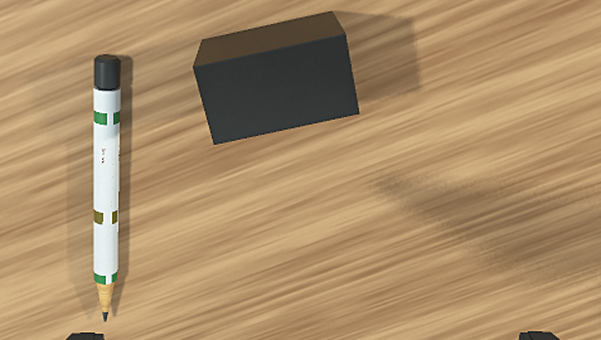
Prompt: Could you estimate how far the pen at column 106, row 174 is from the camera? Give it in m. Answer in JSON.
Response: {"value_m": 0.218}

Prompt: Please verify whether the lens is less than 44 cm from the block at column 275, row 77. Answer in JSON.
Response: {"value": true}

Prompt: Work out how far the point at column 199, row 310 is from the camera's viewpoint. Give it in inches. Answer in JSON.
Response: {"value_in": 9.9}

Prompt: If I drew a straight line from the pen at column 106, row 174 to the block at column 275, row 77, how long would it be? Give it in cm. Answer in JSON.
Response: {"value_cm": 7.3}

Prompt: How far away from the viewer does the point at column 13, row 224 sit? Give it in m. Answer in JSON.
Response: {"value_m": 0.232}

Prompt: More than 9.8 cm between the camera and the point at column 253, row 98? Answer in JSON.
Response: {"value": true}

